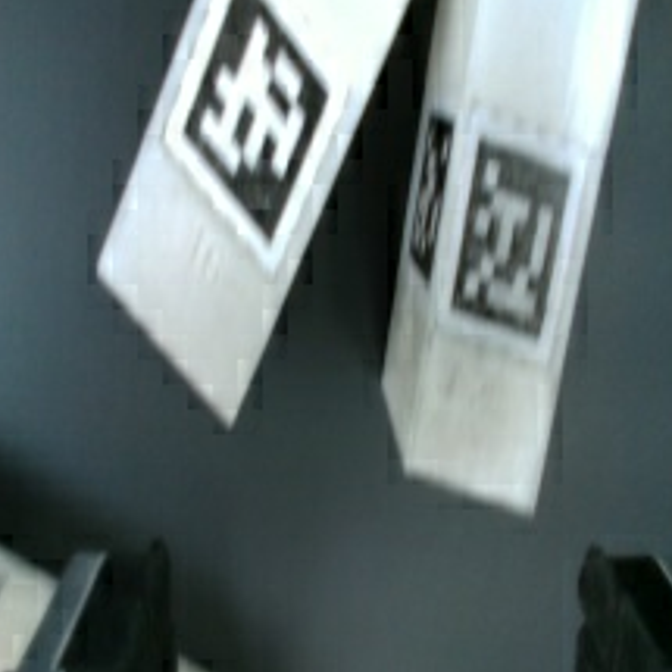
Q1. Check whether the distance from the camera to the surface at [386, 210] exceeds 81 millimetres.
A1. yes

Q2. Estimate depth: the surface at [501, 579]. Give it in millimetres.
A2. 148 millimetres, roughly.

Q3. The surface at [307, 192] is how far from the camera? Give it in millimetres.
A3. The camera is 89 millimetres from the surface at [307, 192].

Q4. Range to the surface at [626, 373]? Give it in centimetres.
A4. It's about 14.1 centimetres away.

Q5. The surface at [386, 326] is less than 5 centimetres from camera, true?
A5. no

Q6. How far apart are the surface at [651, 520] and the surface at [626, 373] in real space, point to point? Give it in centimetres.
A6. ~3.0 centimetres

